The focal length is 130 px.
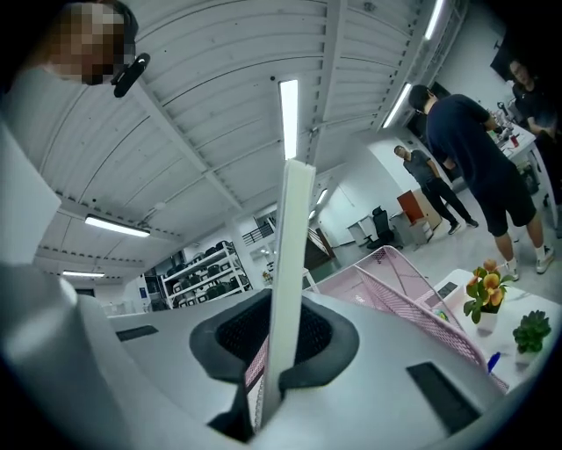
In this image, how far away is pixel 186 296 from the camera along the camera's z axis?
2.818m

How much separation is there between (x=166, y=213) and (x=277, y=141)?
2536 millimetres

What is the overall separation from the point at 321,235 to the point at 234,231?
10.315ft

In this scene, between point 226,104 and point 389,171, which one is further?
point 389,171

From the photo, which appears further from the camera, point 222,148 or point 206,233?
point 206,233

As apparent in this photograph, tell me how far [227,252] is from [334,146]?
11.387ft

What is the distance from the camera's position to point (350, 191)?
3741 millimetres

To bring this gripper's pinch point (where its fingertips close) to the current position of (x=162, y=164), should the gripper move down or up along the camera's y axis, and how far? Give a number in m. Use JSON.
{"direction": "up", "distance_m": 0.851}

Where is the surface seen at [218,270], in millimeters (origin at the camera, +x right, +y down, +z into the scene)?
(-1318, 1025, 2645)

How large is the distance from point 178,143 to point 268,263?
739.4 centimetres

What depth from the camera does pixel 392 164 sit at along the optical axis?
91.31 inches

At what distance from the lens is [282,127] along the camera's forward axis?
1.431 m

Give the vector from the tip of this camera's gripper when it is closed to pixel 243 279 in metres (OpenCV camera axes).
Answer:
(-0.728, 1.132, 2.486)

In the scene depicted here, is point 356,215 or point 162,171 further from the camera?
point 356,215

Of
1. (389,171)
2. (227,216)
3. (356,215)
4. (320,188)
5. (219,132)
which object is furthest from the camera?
(320,188)

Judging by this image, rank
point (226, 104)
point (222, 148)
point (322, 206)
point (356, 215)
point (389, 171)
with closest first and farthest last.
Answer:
1. point (226, 104)
2. point (222, 148)
3. point (389, 171)
4. point (356, 215)
5. point (322, 206)

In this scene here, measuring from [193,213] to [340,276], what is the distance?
3.176 m

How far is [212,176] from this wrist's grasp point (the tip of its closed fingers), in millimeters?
2183

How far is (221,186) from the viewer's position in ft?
7.229

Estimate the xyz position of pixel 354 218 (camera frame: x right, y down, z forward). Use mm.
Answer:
(2540, -158, 4118)

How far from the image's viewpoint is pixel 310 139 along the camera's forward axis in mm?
2366

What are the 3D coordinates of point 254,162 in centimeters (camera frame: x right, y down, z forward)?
(-45.8, -112.9, 230.8)

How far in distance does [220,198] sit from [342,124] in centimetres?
305.6

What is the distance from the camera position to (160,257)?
3147 mm

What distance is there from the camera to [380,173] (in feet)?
8.238

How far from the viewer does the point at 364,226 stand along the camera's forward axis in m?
3.492

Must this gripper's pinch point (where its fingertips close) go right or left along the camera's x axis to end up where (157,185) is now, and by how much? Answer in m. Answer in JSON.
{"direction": "left", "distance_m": 1.881}
